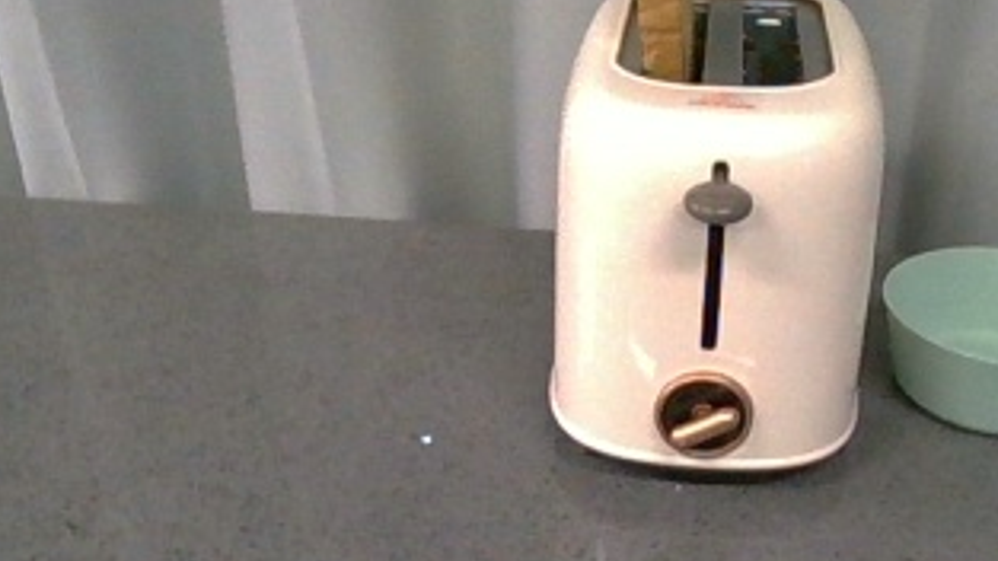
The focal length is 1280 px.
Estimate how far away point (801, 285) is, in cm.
48.7
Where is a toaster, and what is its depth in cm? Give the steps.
Pixel: (719, 196)
Opposite edges: (560, 218), (875, 232)
Apparent size = √((875 - 560)² + (232 - 218)²) = 315 px
Real size ≈ 12.2 cm
Distance from the camera = focal length · real size / apparent size = 1280 · 12.2 / 315 = 49.6 cm
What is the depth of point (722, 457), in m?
0.52
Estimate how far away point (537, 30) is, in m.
0.71
